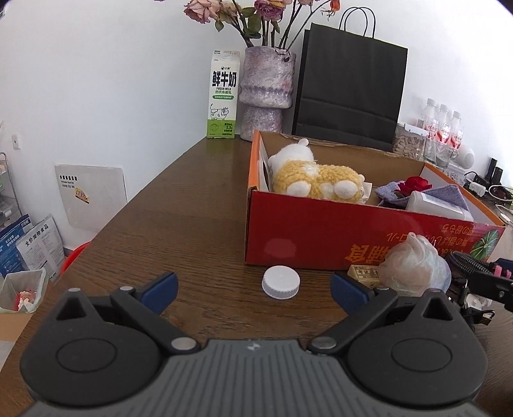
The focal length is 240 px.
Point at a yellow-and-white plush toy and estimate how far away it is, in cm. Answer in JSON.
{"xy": [296, 174], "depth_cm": 24.6}
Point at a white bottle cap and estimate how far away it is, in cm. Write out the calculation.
Position in the image: (280, 283)
Edges: (263, 278), (299, 286)
Span in the image = √((299 − 263)² + (286 − 278)²) = 37 px
True span ≈ 2.8 cm
Depth = focal length × true span / span in the image = 240 × 2.8 / 37 = 18.2 cm
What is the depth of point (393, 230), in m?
0.174
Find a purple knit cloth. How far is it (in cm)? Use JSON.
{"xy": [449, 193], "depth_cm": 19.9}
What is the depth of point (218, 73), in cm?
49.8
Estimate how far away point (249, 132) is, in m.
0.563
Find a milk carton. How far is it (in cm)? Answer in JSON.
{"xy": [223, 94], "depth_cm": 52.6}
